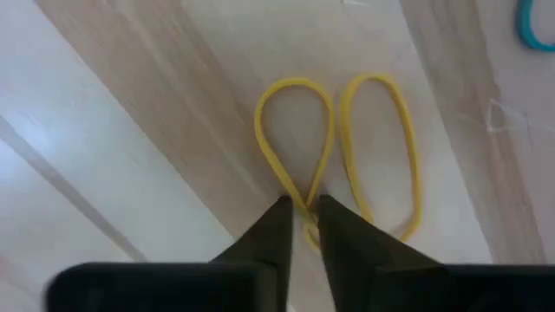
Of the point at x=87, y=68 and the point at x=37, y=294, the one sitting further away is the point at x=37, y=294.
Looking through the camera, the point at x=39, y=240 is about 10.1 cm away.
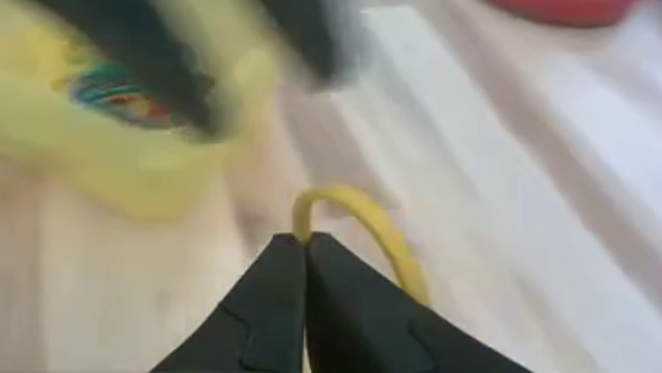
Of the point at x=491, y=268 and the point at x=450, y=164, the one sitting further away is the point at x=450, y=164.
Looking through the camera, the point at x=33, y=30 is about 34.5 cm away.
